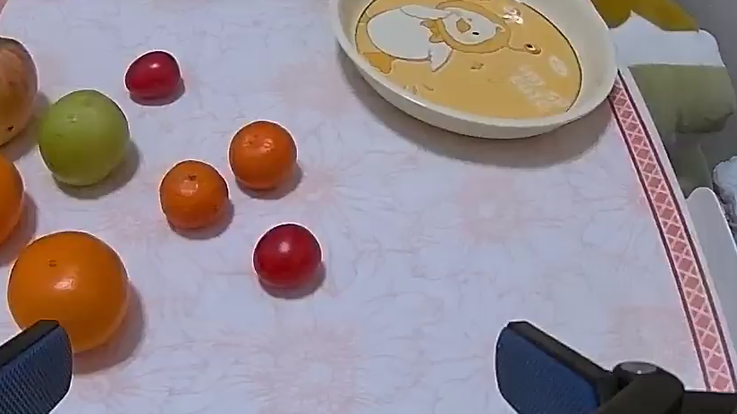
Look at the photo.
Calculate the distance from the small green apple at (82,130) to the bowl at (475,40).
0.277 m
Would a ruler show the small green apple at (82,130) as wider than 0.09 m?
no
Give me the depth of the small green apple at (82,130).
0.351 m
